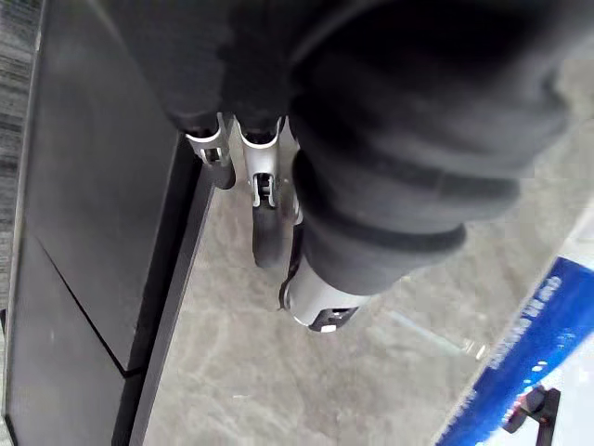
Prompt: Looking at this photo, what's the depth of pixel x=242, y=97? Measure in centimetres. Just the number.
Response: 7.1

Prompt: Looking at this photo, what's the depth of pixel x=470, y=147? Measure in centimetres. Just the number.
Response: 4.7

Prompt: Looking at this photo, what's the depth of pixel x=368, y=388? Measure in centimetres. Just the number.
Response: 9.2

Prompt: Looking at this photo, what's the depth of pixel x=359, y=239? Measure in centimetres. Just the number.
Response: 6.1

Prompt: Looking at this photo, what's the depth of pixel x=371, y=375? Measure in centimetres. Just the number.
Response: 9.1

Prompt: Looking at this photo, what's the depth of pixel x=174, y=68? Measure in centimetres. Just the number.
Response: 6.6

